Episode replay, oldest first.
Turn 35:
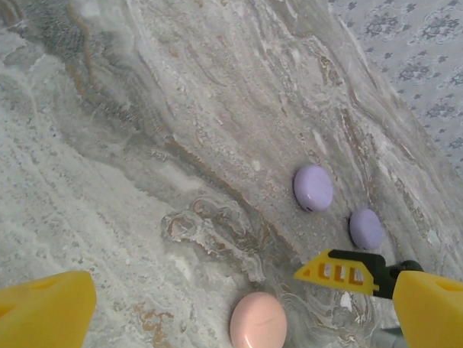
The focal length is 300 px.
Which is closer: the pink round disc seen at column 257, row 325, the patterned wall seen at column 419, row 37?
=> The pink round disc.
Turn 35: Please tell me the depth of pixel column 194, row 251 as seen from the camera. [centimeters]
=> 22.2 centimeters.
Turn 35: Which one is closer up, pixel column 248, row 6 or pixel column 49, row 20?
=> Pixel column 49, row 20.
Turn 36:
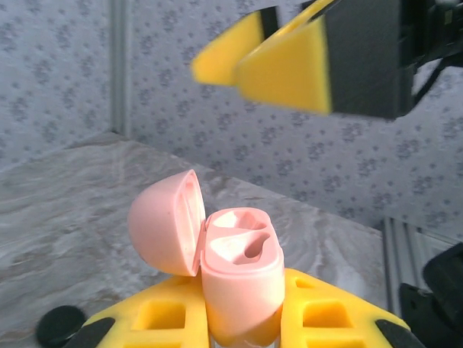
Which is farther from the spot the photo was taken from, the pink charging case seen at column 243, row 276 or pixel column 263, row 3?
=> Pixel column 263, row 3.
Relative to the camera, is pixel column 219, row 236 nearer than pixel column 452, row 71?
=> Yes.
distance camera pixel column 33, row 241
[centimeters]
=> 43.9 centimeters.
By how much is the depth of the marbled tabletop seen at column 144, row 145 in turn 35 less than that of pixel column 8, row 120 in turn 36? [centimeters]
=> 35.8 centimeters.
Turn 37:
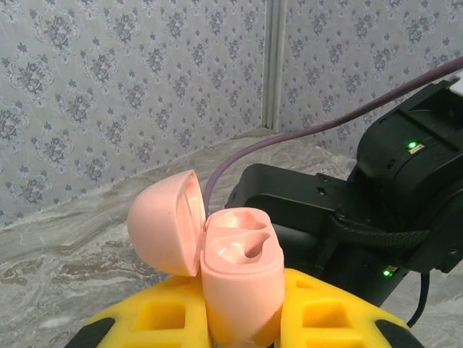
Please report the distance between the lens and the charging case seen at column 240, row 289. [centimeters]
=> 6.3 centimeters.
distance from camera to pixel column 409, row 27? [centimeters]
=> 61.1 centimeters.
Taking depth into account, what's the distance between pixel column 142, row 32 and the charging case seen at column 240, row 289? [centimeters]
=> 64.3 centimeters.
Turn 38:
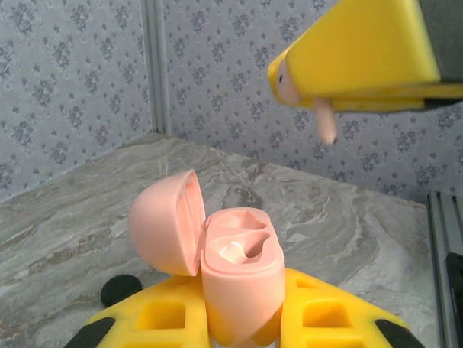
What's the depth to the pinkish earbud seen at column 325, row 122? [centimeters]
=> 9.7 centimeters.
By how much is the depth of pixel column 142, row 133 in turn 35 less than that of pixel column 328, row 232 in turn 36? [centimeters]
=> 36.3 centimeters.
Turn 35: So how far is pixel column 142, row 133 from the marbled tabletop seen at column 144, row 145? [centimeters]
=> 0.9 centimeters.
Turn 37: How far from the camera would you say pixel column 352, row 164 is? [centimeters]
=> 70.9 centimeters.
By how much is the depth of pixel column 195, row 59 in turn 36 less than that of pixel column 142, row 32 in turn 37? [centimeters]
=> 38.7 centimeters.
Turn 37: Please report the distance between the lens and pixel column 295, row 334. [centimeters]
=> 5.7 centimeters.
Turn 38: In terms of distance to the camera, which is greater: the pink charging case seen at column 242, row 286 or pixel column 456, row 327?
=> Pixel column 456, row 327.
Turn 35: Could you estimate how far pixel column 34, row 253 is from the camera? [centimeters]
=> 16.3 centimeters.
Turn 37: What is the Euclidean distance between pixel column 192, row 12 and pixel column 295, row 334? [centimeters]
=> 72.2 centimeters.
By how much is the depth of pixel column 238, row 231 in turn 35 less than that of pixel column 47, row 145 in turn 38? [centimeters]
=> 37.7 centimeters.
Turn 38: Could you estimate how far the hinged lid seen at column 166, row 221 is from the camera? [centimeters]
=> 6.5 centimeters.
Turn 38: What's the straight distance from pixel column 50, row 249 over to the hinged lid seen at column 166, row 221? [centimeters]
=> 47.8 centimeters.
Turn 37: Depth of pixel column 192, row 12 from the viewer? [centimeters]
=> 66.0 centimeters.
